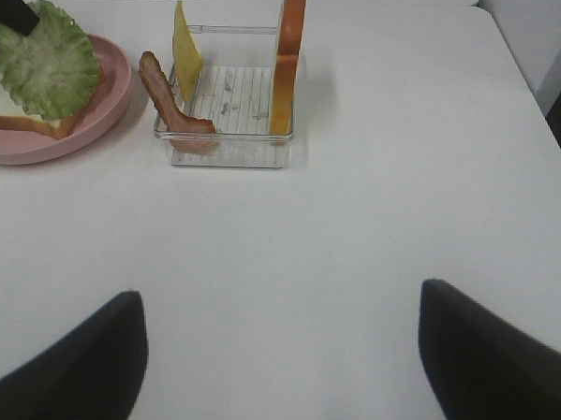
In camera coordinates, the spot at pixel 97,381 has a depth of 4 in.
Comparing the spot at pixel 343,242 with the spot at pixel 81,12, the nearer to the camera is the spot at pixel 343,242.
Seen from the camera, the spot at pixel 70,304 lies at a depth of 15 in.
